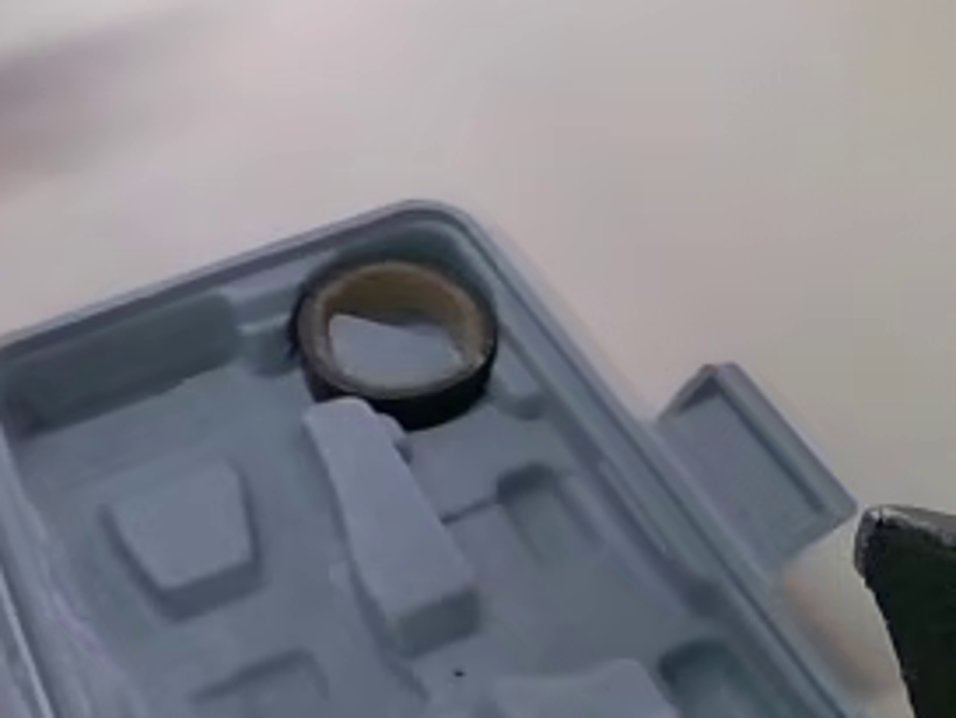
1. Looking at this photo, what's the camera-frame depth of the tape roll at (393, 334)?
11.8 in
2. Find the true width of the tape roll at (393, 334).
1.7 in
